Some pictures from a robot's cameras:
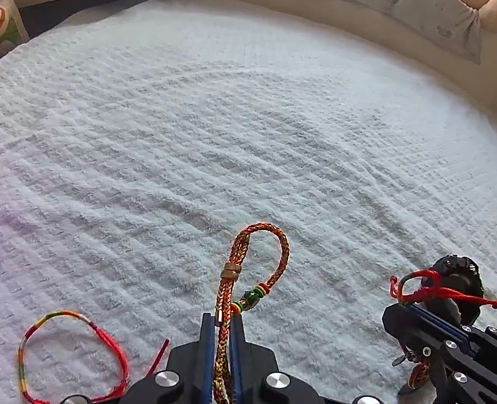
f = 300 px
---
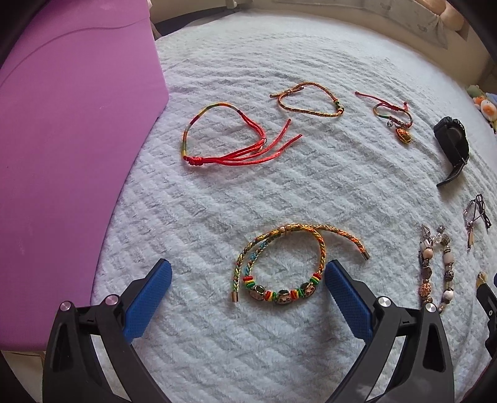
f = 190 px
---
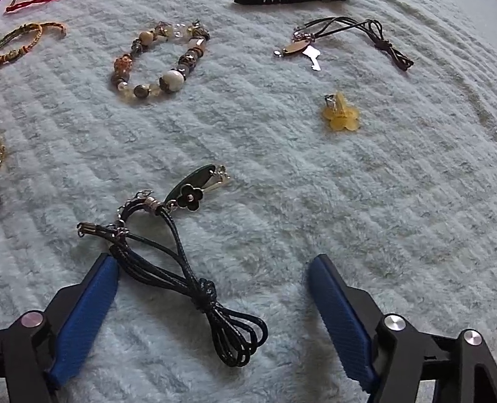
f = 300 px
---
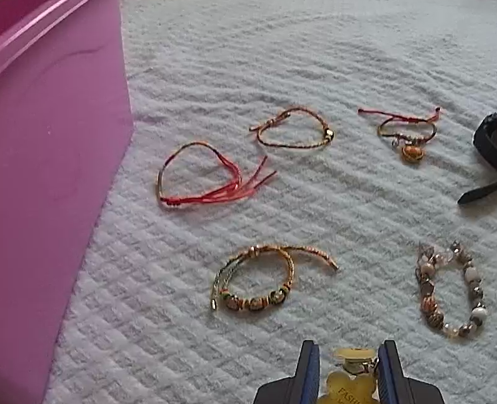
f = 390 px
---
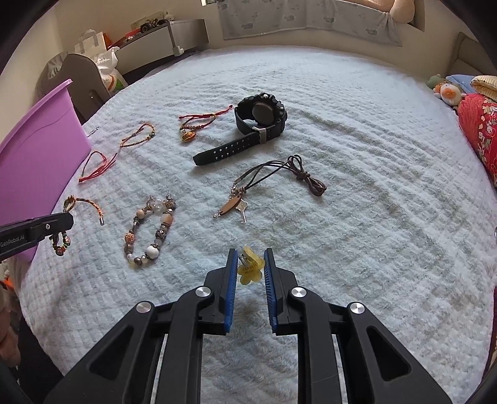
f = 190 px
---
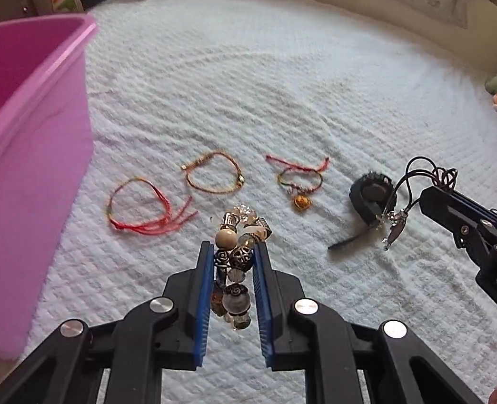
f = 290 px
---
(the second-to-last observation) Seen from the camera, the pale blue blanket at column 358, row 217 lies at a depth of 155 mm.
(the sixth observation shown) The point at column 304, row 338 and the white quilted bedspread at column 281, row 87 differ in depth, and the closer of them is the point at column 304, row 338.
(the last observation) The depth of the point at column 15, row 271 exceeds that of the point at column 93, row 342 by 119 mm.
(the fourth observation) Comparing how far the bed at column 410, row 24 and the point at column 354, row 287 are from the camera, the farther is the bed at column 410, row 24.
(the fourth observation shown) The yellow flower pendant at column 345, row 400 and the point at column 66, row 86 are 250 mm apart.
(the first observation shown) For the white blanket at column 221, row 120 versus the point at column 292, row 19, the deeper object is the point at column 292, row 19.
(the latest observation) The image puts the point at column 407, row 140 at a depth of 518 mm.
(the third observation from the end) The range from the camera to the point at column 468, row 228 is 277 mm.
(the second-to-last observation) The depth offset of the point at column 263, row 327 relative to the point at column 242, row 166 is -89 mm.
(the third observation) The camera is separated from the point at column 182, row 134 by 139 mm.
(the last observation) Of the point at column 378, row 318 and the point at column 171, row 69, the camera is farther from the point at column 171, row 69.
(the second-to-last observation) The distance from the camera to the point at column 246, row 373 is 96 mm.
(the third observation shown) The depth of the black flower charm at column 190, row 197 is 122 mm.
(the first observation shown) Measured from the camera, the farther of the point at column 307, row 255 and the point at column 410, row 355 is the point at column 307, row 255.
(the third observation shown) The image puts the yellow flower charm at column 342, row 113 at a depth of 152 mm.
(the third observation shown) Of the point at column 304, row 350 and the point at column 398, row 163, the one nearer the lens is the point at column 304, row 350.
